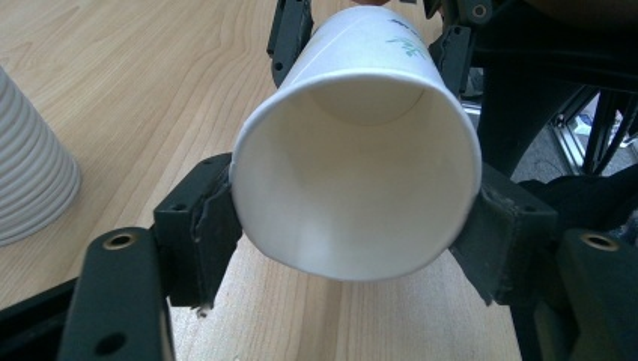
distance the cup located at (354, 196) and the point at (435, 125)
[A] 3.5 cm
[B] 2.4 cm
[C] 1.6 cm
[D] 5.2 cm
A
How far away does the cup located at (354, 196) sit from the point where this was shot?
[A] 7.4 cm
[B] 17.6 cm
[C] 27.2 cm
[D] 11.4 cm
D
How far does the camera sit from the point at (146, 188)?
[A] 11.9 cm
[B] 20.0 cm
B
